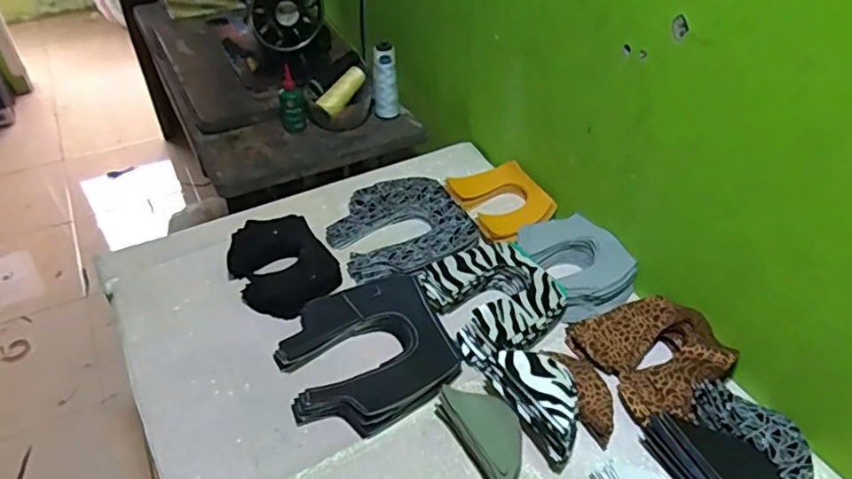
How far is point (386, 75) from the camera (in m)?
1.079
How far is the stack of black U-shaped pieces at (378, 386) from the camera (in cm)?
68.8
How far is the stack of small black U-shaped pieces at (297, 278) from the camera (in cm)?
80.6
